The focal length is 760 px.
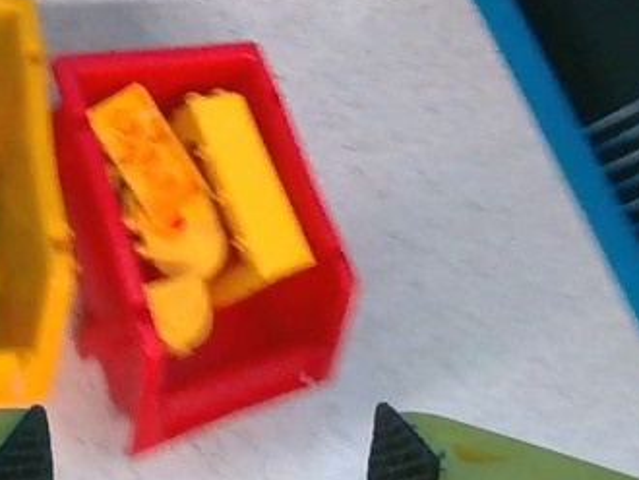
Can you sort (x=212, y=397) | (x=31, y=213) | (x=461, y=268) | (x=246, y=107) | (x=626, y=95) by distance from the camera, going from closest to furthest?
(x=31, y=213) < (x=212, y=397) < (x=246, y=107) < (x=461, y=268) < (x=626, y=95)

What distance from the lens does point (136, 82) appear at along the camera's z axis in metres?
0.356

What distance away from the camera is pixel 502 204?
0.592 meters

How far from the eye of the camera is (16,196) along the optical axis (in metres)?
0.320

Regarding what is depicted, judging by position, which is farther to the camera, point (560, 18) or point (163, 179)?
point (560, 18)

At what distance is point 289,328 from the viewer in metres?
0.412

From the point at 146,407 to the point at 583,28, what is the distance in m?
0.534

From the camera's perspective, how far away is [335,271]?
1.244 ft

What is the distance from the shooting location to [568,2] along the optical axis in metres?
0.685

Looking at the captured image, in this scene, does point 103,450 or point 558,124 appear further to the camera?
point 558,124

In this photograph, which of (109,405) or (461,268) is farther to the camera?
(461,268)

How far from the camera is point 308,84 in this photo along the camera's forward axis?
0.520m

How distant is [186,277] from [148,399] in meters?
0.063

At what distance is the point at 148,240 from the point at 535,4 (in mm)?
490

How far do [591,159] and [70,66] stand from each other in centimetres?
50.5

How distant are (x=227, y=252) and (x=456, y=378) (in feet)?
0.639

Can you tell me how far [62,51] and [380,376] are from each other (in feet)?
0.883

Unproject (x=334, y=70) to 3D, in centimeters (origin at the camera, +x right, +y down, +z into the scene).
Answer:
(1.0, -12.1, 53.8)

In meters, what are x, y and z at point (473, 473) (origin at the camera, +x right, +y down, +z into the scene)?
(0.014, 0.022, 0.076)

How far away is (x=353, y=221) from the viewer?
499 millimetres

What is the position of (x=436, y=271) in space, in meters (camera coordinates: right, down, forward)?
(0.076, 0.020, 0.527)

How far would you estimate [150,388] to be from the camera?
316mm

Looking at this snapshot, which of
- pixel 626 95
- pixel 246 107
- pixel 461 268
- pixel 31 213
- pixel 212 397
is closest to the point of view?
pixel 31 213
